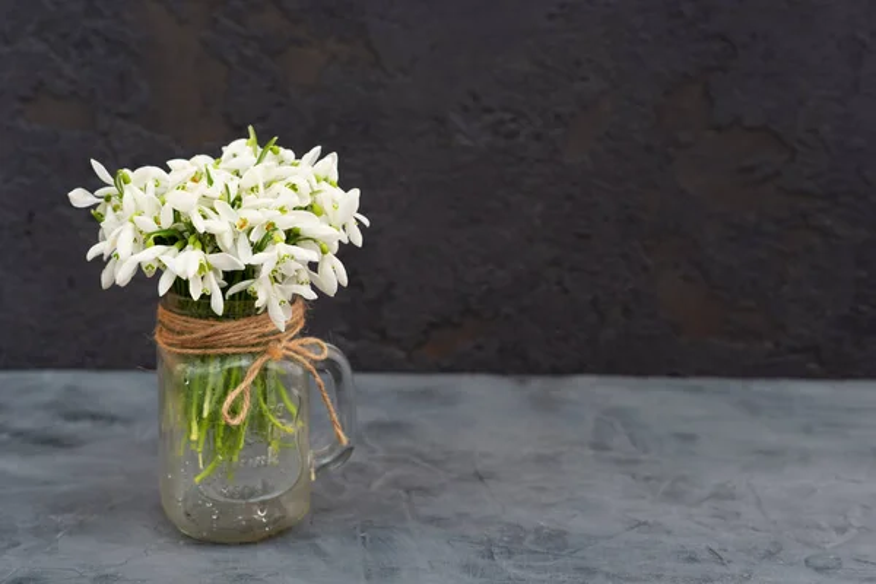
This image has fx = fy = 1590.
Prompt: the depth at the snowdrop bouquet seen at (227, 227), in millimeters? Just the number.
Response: 835

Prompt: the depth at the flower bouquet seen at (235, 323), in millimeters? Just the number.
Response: 867

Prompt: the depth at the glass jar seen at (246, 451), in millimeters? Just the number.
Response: 896

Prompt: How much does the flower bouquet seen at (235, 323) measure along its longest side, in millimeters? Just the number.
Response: 215

